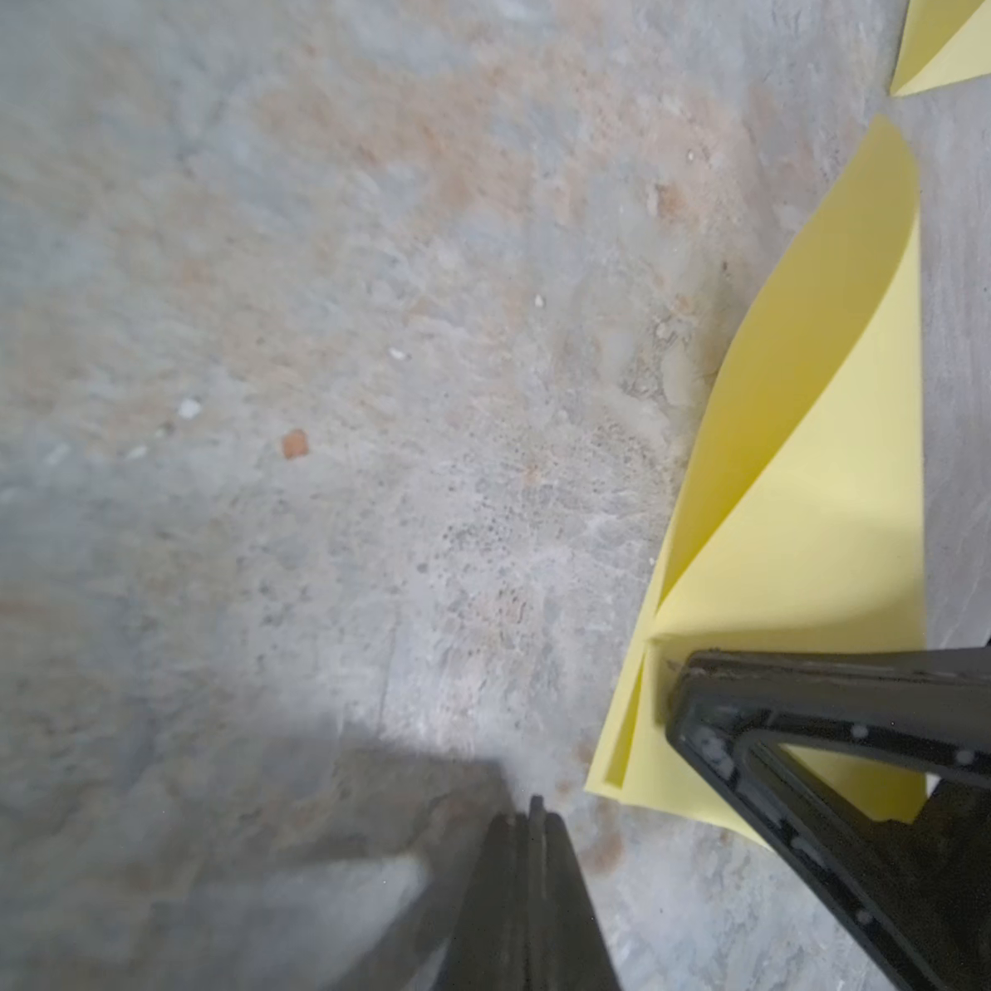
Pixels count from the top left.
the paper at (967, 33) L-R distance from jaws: 13.1 cm right.
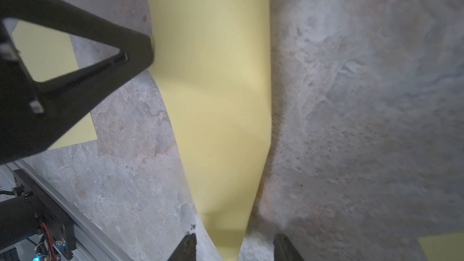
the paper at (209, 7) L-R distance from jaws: 1.4 cm left.
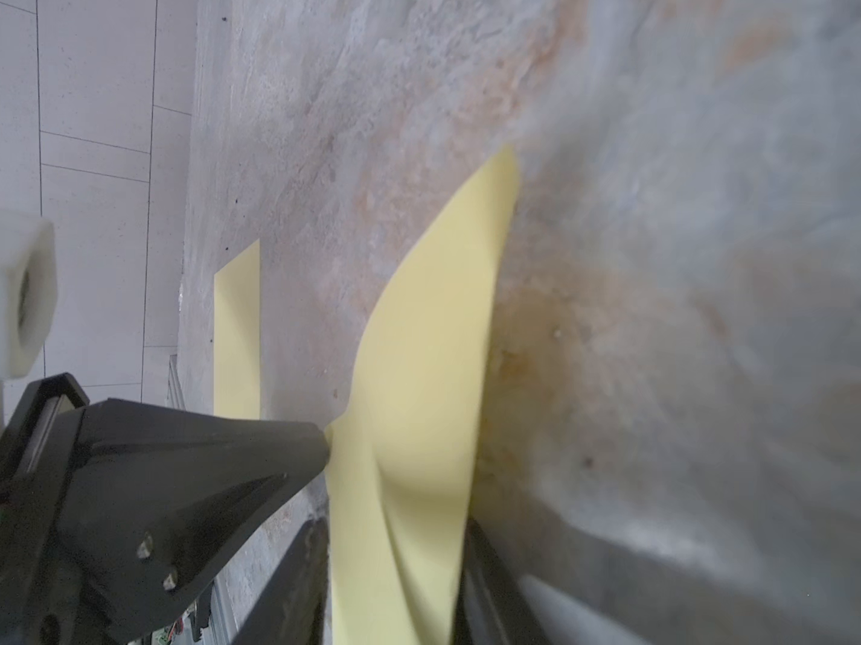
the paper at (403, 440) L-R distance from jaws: 0.3 cm right.
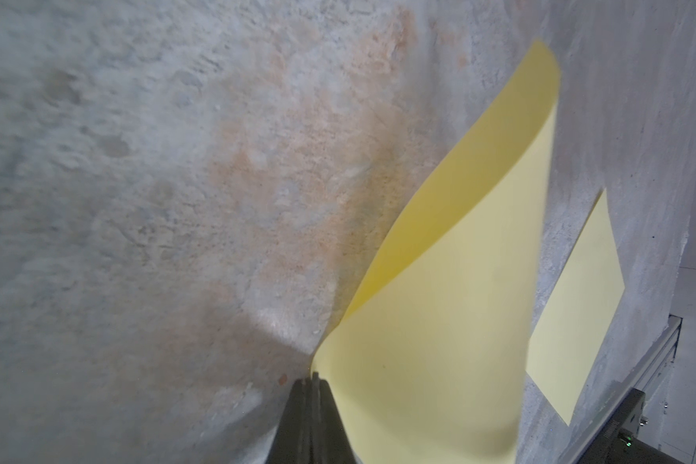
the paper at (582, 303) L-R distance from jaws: 21.4 cm right.
